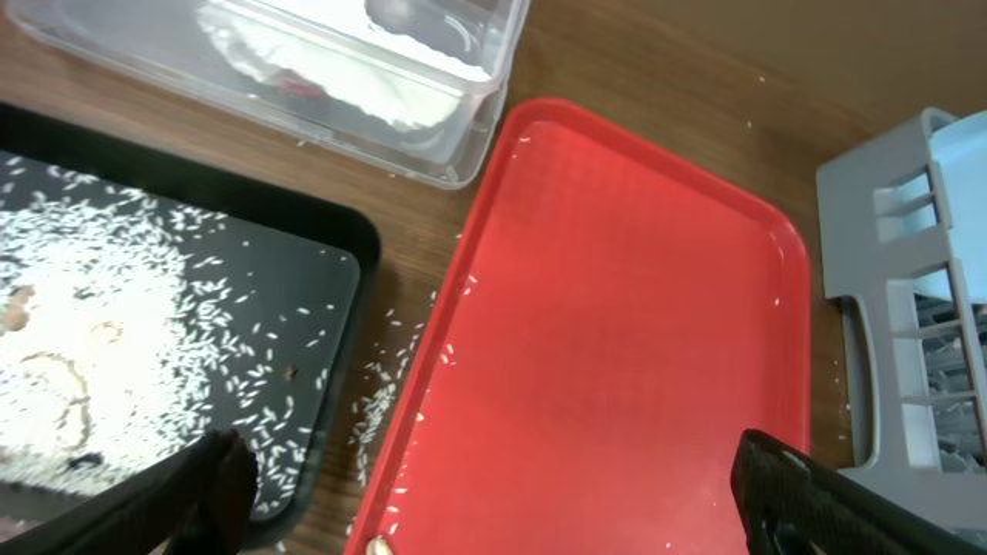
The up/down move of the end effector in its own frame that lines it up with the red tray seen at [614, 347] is 13.8 cm down.
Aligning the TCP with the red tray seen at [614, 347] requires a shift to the right.
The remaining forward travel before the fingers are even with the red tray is 24.1 cm.
